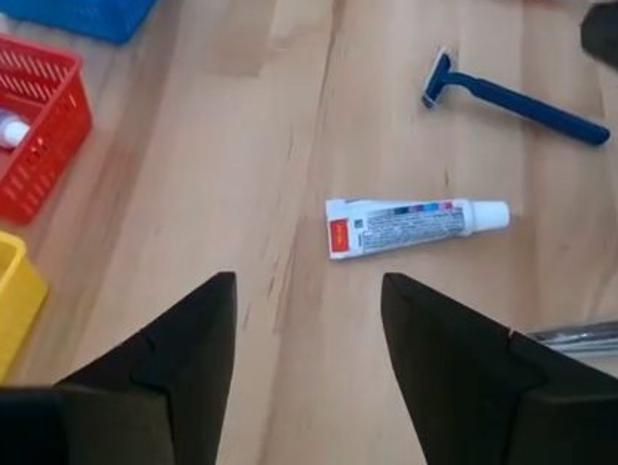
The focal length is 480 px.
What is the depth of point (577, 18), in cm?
34.4
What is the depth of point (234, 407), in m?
0.25
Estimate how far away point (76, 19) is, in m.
0.35
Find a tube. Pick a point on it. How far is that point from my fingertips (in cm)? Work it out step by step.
Where the fingertips would meet: pixel (313, 298), depth: about 11.0 cm
Tube: pixel (413, 222), depth: about 26.9 cm
Ahead = object depth - fingertip depth = 26.9 - 11.0 = 15.9 cm
Right of the fingertips: about 7.1 cm
Down from the fingertips: about -1.5 cm
Distance = sqrt(ahead^2 + right^2 + down^2) = sqrt(15.9^2 + 7.1^2 + (-1.5)^2) = 17.5 cm
